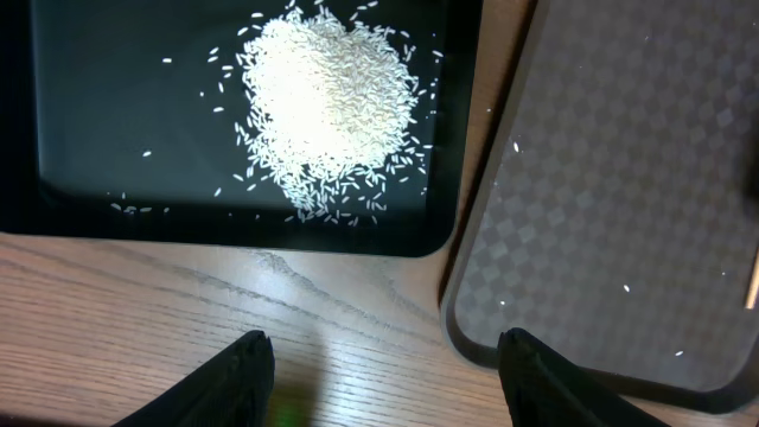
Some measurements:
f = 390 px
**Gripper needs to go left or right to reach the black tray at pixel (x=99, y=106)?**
Left.

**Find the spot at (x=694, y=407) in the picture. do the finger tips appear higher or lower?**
Higher.

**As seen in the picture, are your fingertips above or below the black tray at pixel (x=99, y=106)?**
Below.

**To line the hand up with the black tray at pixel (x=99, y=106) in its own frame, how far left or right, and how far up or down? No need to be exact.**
Left 18 cm, then up 3 cm.

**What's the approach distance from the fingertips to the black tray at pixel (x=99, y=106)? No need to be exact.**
17 cm.

